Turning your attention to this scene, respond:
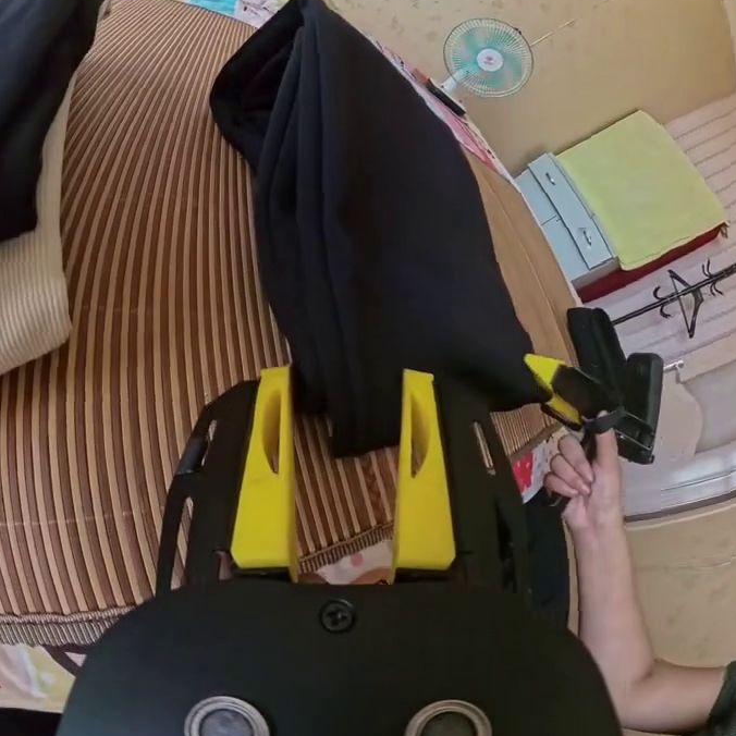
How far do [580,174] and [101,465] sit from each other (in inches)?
126.92

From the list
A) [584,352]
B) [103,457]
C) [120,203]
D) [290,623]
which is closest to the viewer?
[290,623]

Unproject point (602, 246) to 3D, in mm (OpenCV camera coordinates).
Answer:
(1825, -948, 1886)

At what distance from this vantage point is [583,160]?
1.95m

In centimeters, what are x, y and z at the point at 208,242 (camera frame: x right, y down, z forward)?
(-13.1, -10.6, 22.2)

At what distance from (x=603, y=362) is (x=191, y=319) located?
1.10 metres

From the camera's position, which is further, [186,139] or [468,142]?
[468,142]

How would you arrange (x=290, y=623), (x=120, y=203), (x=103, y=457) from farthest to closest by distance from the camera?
1. (x=120, y=203)
2. (x=103, y=457)
3. (x=290, y=623)

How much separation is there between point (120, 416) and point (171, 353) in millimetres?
54

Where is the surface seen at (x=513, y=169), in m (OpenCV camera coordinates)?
(1.373, -1.852, 2.360)

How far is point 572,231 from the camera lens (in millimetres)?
2045

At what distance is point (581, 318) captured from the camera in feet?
2.98

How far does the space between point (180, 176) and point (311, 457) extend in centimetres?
27.8

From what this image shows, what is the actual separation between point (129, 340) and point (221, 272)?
3.61 inches

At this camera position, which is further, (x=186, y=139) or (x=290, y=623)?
(x=186, y=139)

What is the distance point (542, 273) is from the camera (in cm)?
92.0

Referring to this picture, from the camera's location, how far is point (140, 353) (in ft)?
0.53

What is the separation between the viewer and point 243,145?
26.8 centimetres

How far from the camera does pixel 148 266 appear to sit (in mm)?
181

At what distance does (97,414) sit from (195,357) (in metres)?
0.07

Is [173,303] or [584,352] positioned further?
[584,352]

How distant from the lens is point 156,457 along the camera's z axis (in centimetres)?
14.7

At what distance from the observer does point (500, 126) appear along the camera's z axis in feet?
6.32
